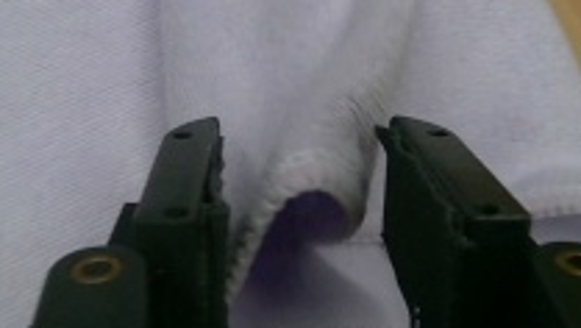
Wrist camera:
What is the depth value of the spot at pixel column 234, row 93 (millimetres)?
The distance from the camera to the spot at pixel column 234, row 93 is 125 mm.

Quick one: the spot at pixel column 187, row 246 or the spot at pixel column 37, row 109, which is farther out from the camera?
Looking at the spot at pixel column 37, row 109 and the spot at pixel column 187, row 246, the one further back is the spot at pixel column 37, row 109.

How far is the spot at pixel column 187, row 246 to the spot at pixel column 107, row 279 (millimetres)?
A straight line from the spot at pixel column 187, row 246 to the spot at pixel column 107, row 279 would be 10 mm long.

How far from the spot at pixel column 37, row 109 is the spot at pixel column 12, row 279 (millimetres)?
The real-world distance between the spot at pixel column 12, row 279 and the spot at pixel column 37, row 109 is approximately 39 mm.

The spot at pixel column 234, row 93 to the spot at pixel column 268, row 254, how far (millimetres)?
Measured point to point, the spot at pixel column 234, row 93 and the spot at pixel column 268, row 254 are 33 mm apart.

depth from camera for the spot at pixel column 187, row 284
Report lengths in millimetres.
The camera sees the spot at pixel column 187, row 284 at a depth of 73 mm.

